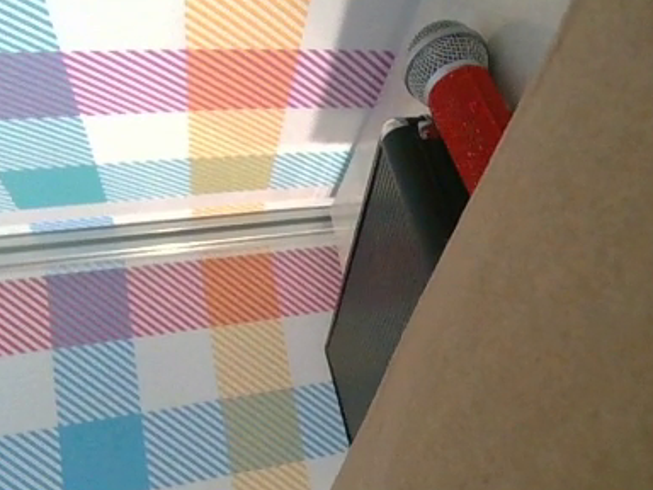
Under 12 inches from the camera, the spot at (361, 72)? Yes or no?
no
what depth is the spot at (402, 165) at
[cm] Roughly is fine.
38 centimetres
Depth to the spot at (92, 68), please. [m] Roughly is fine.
0.53 metres
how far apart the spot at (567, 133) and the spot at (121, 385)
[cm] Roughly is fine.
77 centimetres
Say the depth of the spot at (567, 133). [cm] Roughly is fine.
7 centimetres
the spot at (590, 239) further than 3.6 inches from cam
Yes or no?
no
